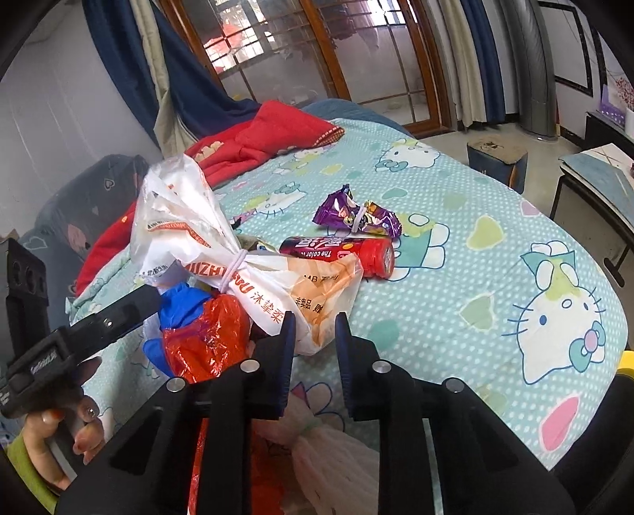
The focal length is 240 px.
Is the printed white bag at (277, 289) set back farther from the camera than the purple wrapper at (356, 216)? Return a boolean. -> False
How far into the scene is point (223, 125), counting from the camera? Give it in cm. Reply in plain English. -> The camera sees point (223, 125) at a depth of 117.0 cm.
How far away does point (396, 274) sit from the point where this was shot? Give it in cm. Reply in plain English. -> The distance between the lens and point (396, 274) is 18.3 cm.
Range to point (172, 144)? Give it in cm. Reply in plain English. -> In this image, the depth of point (172, 144) is roughly 101.4 cm.
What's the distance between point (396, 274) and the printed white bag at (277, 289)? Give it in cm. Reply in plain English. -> As the crow flies, point (396, 274) to the printed white bag at (277, 289) is 10.1 cm.
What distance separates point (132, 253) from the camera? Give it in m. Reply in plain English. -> The z-distance from the camera to point (132, 253) is 0.131 m.
